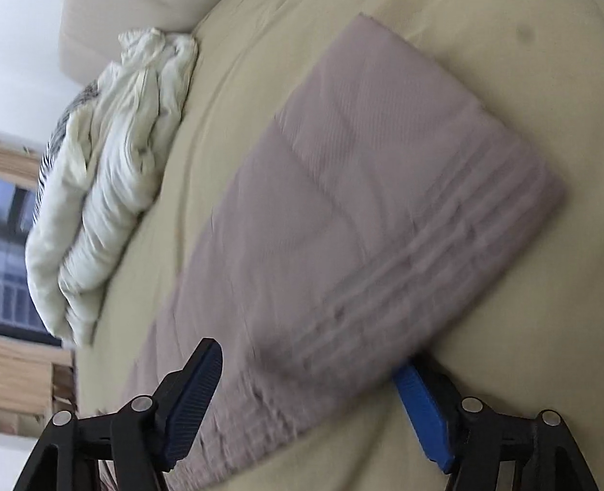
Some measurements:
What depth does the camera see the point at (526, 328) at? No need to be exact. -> 0.07 m
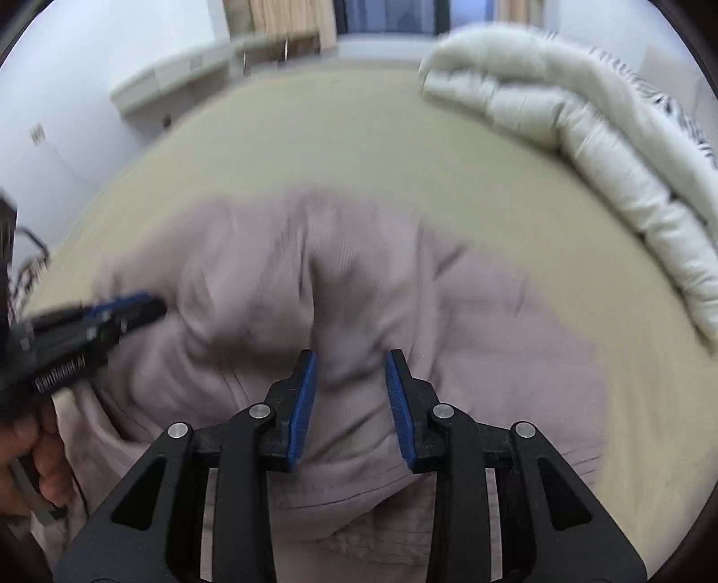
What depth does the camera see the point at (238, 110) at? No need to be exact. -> 0.64 m
